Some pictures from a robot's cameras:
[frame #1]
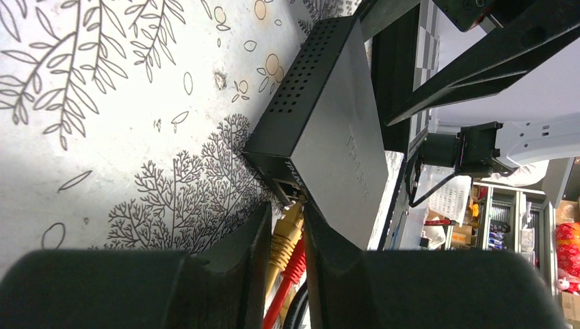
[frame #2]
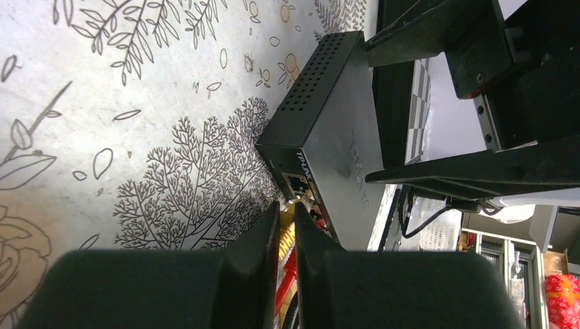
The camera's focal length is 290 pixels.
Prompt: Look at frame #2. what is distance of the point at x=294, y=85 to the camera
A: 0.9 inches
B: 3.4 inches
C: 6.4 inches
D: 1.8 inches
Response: C

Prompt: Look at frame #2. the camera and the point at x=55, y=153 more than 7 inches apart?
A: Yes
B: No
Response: B

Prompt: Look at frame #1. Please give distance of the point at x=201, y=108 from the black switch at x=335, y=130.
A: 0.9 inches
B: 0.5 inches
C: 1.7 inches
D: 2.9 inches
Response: D

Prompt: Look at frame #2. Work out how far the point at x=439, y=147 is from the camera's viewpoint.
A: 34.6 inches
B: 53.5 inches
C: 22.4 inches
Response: A

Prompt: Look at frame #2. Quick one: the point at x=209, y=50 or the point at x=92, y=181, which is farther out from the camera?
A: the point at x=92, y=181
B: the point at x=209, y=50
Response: B

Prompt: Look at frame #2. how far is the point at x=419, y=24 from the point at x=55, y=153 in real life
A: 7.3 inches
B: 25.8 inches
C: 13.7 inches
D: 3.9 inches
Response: A

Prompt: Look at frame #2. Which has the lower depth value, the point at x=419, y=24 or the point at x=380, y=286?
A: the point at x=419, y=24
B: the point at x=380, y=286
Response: B

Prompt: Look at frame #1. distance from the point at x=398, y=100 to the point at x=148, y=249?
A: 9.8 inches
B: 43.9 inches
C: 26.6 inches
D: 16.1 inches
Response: A

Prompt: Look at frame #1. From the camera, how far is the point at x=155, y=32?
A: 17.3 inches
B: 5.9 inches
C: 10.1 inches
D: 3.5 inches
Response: D

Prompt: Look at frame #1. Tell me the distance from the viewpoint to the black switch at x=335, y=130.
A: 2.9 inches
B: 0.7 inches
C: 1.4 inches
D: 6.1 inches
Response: D

